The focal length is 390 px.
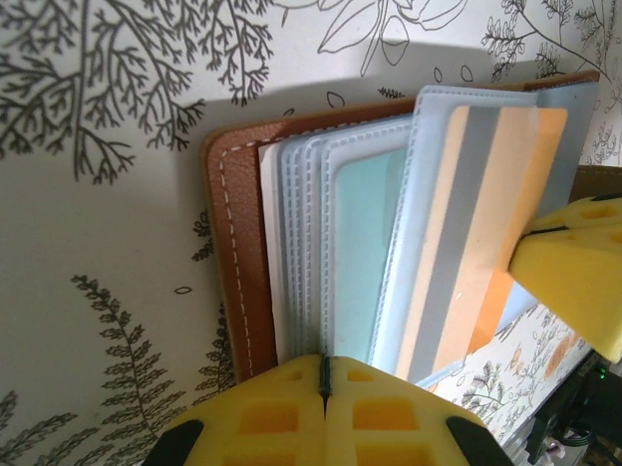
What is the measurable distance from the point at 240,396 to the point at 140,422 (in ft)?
0.08

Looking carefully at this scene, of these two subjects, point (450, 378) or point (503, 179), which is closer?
point (503, 179)

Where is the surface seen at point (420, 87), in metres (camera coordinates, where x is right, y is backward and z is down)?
(0.027, -0.096, -0.036)

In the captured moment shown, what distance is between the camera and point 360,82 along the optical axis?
0.275 ft

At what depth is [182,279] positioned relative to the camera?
7.4cm

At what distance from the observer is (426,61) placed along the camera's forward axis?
94mm

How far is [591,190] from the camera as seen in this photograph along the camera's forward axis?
157 mm

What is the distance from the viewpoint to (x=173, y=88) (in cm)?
6.1

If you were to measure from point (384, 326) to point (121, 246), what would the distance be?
0.214 feet

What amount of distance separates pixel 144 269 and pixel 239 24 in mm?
45

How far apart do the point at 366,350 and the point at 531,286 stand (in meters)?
0.07

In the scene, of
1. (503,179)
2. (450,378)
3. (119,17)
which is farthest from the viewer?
(450,378)

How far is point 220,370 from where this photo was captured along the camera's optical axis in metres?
0.09

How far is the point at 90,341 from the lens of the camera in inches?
2.63

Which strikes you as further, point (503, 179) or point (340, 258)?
point (503, 179)

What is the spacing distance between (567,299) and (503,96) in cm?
6.6

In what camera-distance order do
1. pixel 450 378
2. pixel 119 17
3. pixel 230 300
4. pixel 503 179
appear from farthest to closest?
pixel 450 378 → pixel 503 179 → pixel 230 300 → pixel 119 17

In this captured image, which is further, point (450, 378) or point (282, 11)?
point (450, 378)

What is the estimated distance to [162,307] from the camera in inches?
2.88

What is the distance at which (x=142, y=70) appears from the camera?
0.188 feet

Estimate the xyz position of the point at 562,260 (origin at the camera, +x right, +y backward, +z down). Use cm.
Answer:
(7.5, -11.4, 0.8)

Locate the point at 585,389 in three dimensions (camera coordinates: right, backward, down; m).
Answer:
(0.275, -0.380, 0.157)
